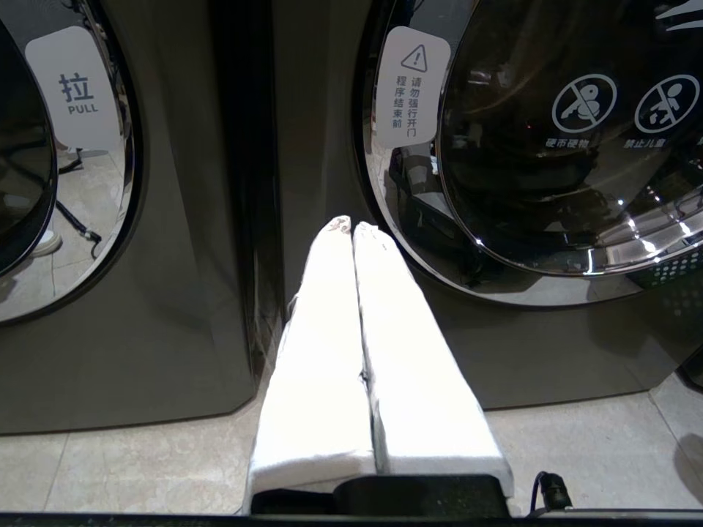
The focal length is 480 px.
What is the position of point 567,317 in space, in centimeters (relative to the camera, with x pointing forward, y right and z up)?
(64.8, 27.9, -7.0)

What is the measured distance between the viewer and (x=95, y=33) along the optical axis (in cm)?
33.2

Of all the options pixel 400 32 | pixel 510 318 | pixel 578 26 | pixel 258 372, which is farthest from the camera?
pixel 258 372

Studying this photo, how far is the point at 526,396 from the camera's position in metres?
0.796

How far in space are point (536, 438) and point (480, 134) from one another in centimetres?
57.8

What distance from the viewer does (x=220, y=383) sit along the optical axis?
70.0cm

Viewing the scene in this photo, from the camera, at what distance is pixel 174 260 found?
50.3 centimetres

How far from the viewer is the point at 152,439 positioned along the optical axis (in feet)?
2.417

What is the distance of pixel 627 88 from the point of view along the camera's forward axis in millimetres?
429

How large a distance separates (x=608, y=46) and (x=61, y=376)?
2.334ft

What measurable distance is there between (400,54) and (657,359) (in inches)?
26.23

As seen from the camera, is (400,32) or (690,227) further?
(690,227)

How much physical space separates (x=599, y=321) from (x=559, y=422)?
249 millimetres

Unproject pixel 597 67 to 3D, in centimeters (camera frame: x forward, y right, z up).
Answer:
(41.2, 20.1, 16.1)

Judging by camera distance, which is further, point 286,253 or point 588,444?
point 588,444

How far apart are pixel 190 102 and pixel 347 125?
133 mm

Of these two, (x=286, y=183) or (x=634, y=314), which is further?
(x=634, y=314)

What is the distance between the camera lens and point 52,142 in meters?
0.378

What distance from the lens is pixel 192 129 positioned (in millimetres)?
409

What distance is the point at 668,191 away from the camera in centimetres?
52.4

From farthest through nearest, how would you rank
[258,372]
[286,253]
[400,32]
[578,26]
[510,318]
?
1. [258,372]
2. [510,318]
3. [286,253]
4. [578,26]
5. [400,32]

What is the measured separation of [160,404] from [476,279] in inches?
19.54

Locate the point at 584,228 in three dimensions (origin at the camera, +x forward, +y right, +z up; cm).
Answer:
(54.5, 25.1, 3.8)
